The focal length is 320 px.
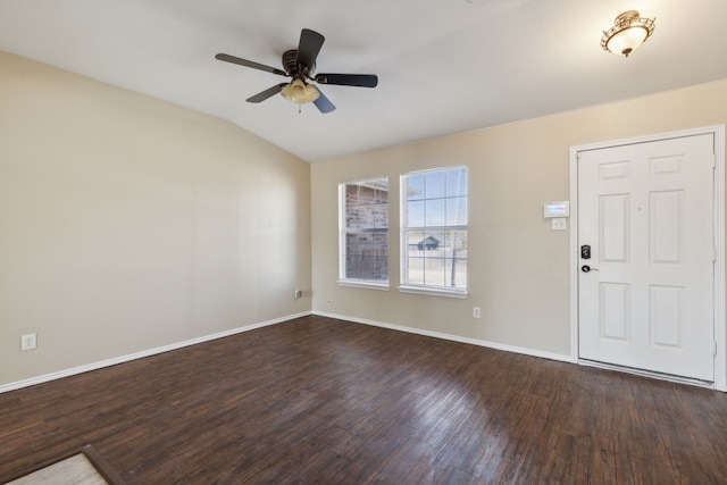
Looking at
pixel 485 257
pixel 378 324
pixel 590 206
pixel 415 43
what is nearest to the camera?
pixel 415 43

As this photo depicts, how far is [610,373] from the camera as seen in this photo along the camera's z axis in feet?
9.74

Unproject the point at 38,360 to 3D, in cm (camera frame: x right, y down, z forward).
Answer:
(-288, 105, 282)

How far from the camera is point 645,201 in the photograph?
9.44ft

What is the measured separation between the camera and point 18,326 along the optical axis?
272 cm

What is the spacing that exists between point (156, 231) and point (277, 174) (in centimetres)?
187

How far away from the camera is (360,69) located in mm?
2867

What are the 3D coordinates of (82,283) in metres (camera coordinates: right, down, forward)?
(-2.70, 0.39, 3.05)

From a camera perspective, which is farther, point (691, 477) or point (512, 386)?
point (512, 386)

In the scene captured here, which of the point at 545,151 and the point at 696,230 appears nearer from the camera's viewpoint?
the point at 696,230

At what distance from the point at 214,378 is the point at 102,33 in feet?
9.73

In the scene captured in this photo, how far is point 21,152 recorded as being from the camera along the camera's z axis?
8.91 ft

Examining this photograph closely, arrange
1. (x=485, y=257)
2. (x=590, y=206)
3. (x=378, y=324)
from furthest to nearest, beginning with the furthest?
(x=378, y=324), (x=485, y=257), (x=590, y=206)

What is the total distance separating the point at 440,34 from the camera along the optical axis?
238 cm

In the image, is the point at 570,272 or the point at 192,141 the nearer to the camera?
the point at 570,272

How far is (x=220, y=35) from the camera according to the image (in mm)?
2459

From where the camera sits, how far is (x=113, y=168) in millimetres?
3225

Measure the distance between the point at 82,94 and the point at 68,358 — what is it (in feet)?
8.18

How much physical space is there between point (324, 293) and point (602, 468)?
401 centimetres

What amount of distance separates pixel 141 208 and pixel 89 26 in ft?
5.45

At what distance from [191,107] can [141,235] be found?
63.0 inches

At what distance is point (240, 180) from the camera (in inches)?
171

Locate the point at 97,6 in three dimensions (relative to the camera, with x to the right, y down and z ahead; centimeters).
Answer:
(-183, -162, 218)
